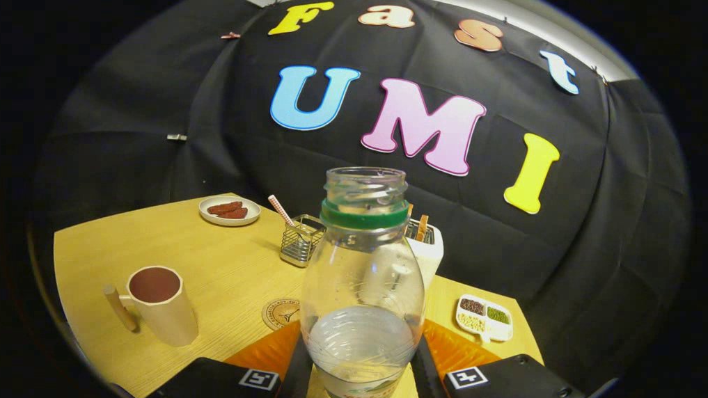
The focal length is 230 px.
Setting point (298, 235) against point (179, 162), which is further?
point (179, 162)

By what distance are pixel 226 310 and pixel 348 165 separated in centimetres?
56.9

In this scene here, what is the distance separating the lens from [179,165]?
86.6 centimetres

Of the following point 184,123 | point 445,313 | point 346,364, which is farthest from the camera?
point 184,123

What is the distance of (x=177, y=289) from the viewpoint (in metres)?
0.20

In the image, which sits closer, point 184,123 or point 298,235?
point 298,235

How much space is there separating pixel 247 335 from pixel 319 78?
0.86 metres

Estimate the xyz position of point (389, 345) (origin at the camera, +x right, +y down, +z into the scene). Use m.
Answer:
(0.015, 0.073, 0.079)

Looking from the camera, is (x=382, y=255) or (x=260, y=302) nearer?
(x=382, y=255)

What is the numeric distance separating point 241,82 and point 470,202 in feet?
3.51

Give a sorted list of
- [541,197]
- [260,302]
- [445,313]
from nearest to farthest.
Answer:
[260,302] < [445,313] < [541,197]

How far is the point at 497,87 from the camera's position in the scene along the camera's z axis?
0.57 m

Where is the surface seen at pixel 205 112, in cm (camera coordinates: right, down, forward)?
(-72.4, -51.6, 87.2)

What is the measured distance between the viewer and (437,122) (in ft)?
2.07

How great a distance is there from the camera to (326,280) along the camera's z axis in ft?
0.28

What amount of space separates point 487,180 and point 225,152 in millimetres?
1007

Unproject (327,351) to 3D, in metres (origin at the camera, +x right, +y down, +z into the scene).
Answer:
(-0.013, 0.079, 0.081)

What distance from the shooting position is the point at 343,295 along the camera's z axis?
83mm

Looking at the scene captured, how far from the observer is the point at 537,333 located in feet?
1.61

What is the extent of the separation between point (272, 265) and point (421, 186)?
0.48 m

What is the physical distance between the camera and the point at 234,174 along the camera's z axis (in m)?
0.87

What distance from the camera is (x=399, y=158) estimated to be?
0.67 meters

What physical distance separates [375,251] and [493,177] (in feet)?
2.21
